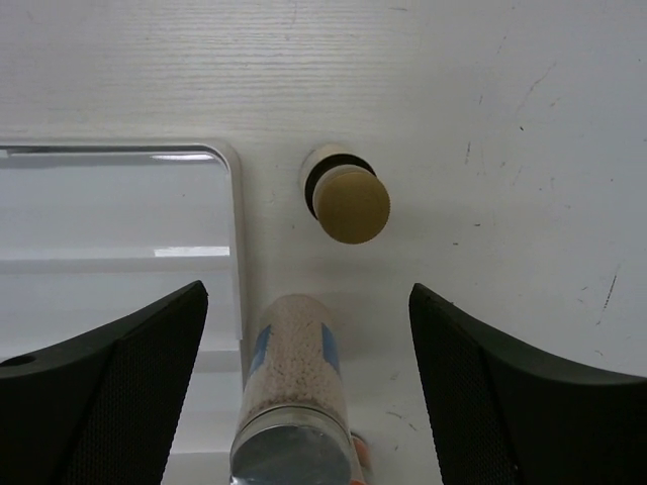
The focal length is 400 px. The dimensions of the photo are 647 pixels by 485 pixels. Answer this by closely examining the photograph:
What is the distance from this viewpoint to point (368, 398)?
0.344 metres

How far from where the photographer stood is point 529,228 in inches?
12.23

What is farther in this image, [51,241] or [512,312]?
[512,312]

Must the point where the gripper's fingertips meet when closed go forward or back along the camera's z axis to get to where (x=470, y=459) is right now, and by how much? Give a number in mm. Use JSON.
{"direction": "back", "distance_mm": 62}

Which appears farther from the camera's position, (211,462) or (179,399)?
(211,462)

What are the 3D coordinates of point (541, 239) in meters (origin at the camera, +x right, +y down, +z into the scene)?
(0.173, -0.007, 0.313)

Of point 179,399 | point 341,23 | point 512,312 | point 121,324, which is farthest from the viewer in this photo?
point 512,312

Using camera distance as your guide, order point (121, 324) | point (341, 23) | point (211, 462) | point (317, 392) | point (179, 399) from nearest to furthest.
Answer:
point (121, 324) < point (179, 399) < point (317, 392) < point (341, 23) < point (211, 462)

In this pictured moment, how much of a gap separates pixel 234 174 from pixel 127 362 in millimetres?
203

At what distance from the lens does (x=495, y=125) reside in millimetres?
289

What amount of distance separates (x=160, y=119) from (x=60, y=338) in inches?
7.52

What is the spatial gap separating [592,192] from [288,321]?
0.834ft

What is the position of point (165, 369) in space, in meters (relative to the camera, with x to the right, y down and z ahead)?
(-0.045, 0.034, 0.111)

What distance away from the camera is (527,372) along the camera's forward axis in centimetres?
6.9

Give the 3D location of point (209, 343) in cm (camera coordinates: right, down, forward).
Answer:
(-9.2, 7.6, 31.9)

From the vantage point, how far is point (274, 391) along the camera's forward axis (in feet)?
0.649

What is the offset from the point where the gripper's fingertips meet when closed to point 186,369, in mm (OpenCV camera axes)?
(-39, 23, -20)

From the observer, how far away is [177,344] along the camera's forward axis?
0.121m

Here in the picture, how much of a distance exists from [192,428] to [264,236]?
0.600 feet

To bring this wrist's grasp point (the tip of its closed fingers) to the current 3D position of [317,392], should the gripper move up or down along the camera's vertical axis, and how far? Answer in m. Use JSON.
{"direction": "down", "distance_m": 0.056}

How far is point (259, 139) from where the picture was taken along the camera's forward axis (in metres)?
0.284

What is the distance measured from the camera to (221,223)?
0.294 meters

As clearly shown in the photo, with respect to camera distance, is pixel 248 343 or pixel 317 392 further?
pixel 248 343

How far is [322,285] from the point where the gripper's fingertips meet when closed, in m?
0.166

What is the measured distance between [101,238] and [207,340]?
0.365ft

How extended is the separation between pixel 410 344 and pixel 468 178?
0.142 m

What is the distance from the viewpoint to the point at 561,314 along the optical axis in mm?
332
